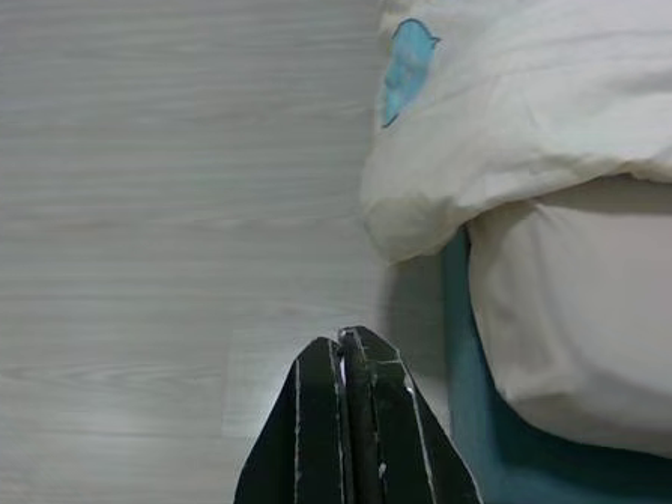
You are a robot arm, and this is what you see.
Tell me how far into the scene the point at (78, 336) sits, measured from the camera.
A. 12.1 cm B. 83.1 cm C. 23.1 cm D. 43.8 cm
B

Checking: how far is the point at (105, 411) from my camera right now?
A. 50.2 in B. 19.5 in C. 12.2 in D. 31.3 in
D

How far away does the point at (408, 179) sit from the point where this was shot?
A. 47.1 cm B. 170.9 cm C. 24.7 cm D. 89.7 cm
A

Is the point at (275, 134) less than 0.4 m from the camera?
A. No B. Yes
A

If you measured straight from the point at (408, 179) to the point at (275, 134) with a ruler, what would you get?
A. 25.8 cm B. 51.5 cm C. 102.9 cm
B

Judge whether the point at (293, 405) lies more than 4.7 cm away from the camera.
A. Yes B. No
A

